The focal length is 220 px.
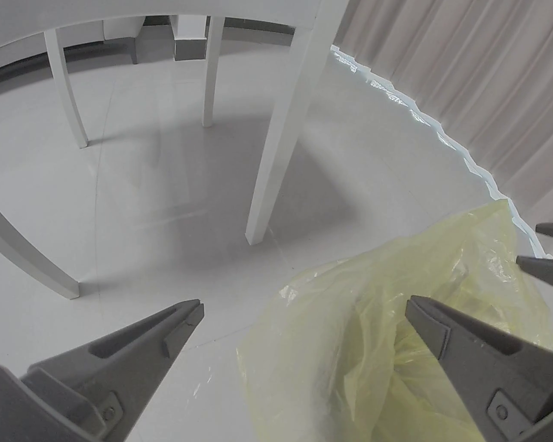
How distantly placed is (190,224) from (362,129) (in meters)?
0.71

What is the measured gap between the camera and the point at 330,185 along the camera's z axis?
0.55 meters

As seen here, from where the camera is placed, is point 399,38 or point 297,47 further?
point 399,38

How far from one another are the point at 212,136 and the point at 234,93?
0.27m

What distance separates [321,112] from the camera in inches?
30.17

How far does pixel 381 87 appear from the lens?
47.14 inches

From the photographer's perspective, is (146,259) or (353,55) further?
(353,55)

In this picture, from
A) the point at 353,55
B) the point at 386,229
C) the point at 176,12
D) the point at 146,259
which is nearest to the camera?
the point at 176,12

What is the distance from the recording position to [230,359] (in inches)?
12.14

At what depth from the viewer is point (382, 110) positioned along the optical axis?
37.49 inches

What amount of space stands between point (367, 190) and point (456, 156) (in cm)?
79.7

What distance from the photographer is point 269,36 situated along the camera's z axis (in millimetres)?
1274

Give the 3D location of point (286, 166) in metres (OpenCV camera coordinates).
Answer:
(0.011, -0.066, 0.262)

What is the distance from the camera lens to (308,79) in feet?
0.56

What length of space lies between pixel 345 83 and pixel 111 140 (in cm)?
113.2

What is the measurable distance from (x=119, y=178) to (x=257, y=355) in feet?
1.44

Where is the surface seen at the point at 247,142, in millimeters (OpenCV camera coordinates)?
(-81, -208, 572)

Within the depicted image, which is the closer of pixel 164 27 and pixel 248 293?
pixel 248 293

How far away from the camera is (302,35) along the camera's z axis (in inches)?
5.46

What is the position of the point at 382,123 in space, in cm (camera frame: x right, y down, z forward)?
(46.8, -43.1, 85.9)

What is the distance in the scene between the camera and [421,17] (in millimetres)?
805

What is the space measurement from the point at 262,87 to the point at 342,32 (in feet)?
3.98

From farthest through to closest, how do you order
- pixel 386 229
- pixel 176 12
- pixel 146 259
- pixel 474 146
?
1. pixel 474 146
2. pixel 386 229
3. pixel 146 259
4. pixel 176 12
